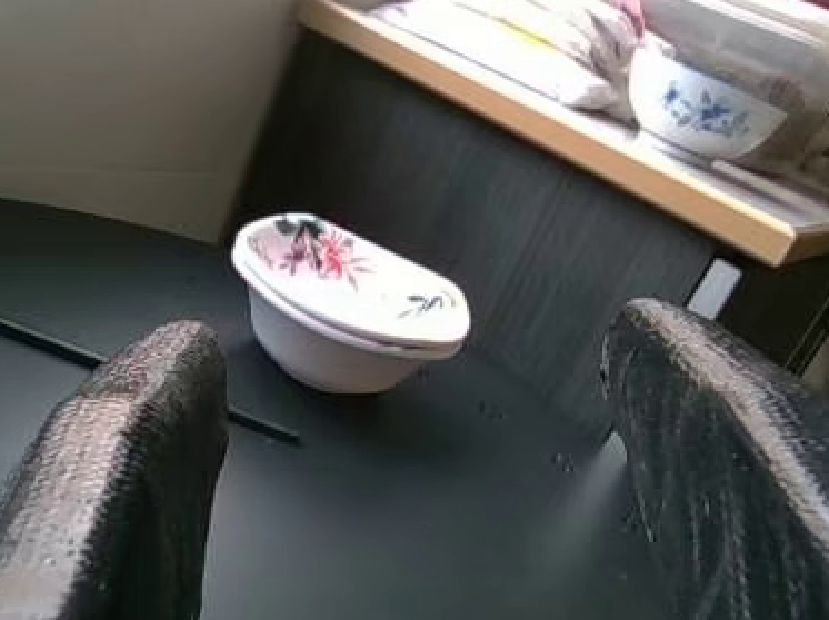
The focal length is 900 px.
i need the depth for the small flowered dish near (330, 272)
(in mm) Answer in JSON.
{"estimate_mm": 563}
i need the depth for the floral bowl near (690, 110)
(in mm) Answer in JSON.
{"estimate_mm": 632}
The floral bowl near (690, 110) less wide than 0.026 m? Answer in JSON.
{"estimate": false}
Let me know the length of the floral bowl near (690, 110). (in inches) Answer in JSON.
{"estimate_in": 4.1}
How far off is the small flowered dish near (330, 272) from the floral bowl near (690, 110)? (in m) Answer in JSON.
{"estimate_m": 0.287}
